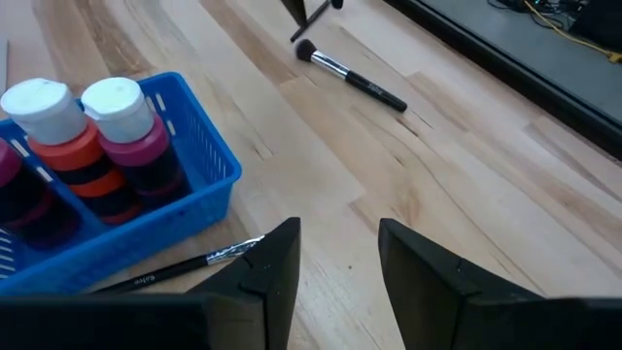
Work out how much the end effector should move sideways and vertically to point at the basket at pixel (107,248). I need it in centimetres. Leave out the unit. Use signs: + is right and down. (-11.8, +3.7)
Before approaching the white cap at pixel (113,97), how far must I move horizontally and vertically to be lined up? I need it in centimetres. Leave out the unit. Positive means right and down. (-10.7, -3.8)
